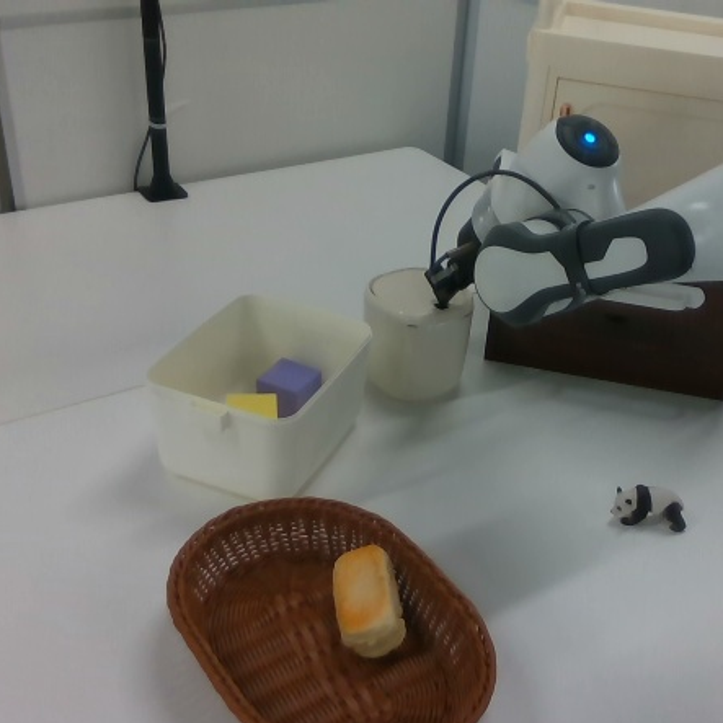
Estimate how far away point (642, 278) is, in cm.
83.7
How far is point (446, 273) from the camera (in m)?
1.17
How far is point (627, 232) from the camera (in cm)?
83.3
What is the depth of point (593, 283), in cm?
87.3
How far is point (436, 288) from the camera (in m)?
1.17
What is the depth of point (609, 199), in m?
0.97
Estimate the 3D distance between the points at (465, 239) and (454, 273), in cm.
5.0
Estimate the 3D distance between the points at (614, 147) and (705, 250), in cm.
21.9
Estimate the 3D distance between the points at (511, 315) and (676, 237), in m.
0.20
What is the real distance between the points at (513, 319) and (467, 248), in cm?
19.4
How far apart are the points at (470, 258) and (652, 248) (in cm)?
34.6
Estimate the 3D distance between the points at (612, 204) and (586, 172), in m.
0.04
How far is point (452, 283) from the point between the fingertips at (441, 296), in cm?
5.0
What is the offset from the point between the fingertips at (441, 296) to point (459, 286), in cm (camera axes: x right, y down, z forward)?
2.1, -0.5, -6.9
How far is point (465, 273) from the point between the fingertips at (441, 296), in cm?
10.6
